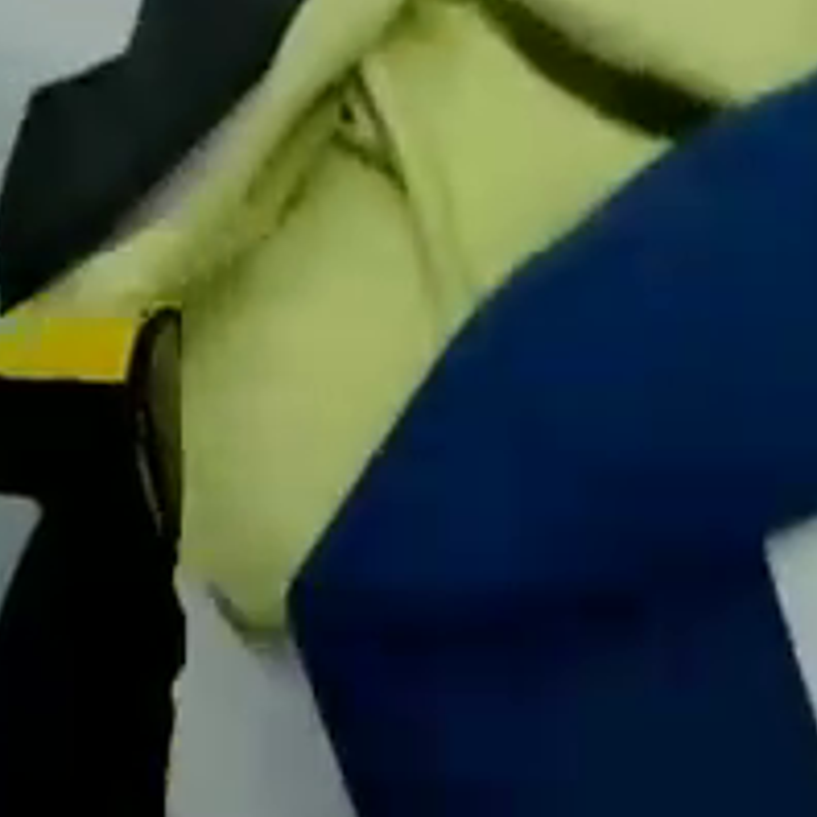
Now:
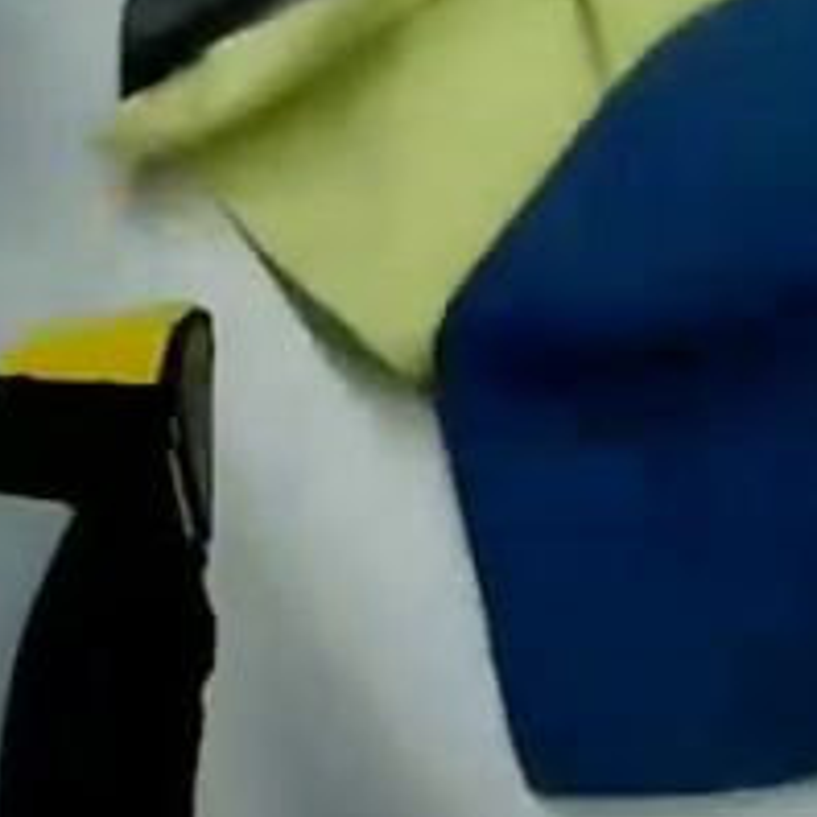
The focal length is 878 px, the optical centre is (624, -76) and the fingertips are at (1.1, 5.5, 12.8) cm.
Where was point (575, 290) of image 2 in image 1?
[434, 547]
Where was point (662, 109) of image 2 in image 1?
[520, 345]
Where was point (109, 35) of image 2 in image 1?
out of view
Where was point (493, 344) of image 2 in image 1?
[347, 610]
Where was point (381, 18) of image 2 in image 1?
[233, 244]
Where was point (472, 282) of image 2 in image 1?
[330, 534]
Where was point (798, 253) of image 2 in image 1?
[657, 516]
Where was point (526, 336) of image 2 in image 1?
[377, 605]
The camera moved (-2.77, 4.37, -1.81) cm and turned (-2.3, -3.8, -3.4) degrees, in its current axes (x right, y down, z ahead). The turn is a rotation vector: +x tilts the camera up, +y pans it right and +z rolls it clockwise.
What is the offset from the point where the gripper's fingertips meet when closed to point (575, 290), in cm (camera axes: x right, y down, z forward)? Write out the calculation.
Match in image 1: (434, 547)
Lens distortion: too large to triangulate
Depth ≈ 15.0 cm
Right of the camera ≈ -0.9 cm
Down from the camera ≈ 6.7 cm
Offset = (right, down, depth) − fingertips = (-0.9, 6.7, 15.0) − (1.1, 5.5, 12.8) = (-2.0, 1.2, 2.2) cm
Between the fingers? no
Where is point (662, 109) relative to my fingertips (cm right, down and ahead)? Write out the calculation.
Match in image 1: (520, 345)
Lens distortion: too large to triangulate
Depth ≈ 17.4 cm
Right of the camera = (x − centre x) × depth / focal length = (662 − 624) × 17.4 / 878 = 0.8 cm
Down from the camera = (y − centre y) × depth / focal length = (109 − (-76)) × 17.4 / 878 = 3.7 cm
Offset = (right, down, depth) − fingertips = (0.8, 3.7, 17.4) − (1.1, 5.5, 12.8) = (-0.3, -1.8, 4.6) cm
Between the fingers? no
